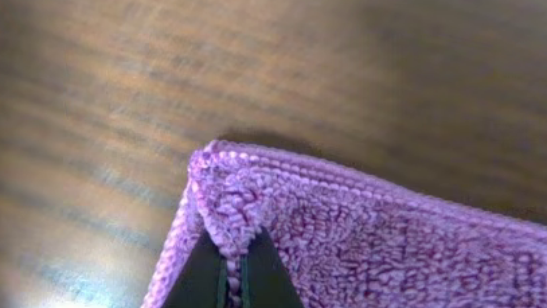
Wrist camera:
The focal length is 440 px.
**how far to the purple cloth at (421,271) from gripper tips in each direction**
Estimate: 49 millimetres to the right, 14 millimetres down and 11 millimetres forward.

